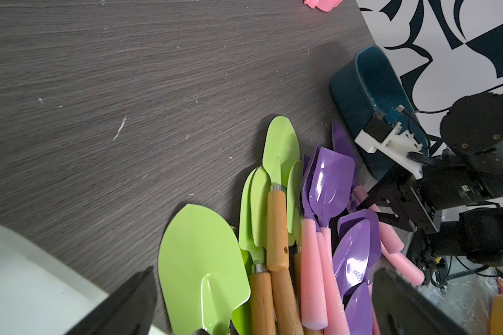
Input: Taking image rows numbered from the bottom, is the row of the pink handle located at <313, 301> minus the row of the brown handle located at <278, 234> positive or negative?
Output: negative
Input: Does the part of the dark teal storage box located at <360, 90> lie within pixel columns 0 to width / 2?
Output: no
